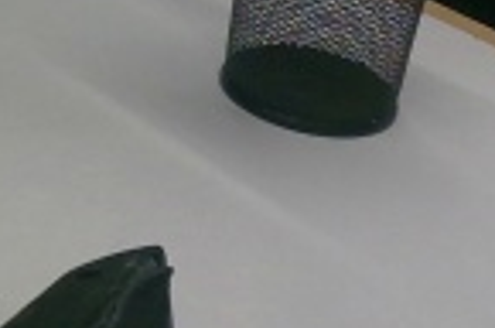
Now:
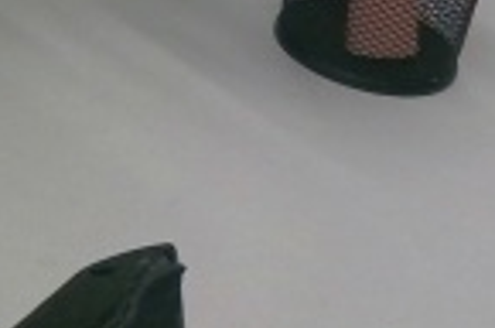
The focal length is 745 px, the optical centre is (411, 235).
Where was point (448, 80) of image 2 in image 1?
[388, 120]
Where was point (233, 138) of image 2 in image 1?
[176, 182]
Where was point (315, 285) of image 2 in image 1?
[254, 320]
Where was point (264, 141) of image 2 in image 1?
[207, 184]
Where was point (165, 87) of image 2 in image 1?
[110, 134]
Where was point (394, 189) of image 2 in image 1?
[334, 226]
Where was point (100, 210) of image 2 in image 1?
[42, 254]
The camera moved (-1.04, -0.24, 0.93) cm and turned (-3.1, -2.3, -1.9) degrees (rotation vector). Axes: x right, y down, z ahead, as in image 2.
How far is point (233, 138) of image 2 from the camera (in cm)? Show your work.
In image 1: (176, 182)
Lens distortion: small
Without the rotation = (176, 182) rotated by (3.1, 2.3, 1.9) degrees = (210, 135)
Parallax in x = 210 - 233 = -23 px
Pixels from centre = 210 - 411 = -201 px
Depth = (focal length * move right - pixels from centre * move ahead) / parallax = (745 * (-1.04) - (-201) * 0.93) / (-23) = (-774.8 - (-186.93)) / (-23) = -587.87 / (-23) = 25.6 cm
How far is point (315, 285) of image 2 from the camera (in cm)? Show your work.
In image 1: (254, 320)
Lens distortion: small
Without the rotation = (254, 320) rotated by (3.1, 2.3, 1.9) degrees = (284, 274)
Parallax in x = 284 - 315 = -31 px
Pixels from centre = 284 - 411 = -127 px
Depth = (focal length * move right - pixels from centre * move ahead) / parallax = (745 * (-1.04) - (-127) * 0.93) / (-31) = (-774.8 - (-118.11)) / (-31) = -656.69 / (-31) = 21.2 cm
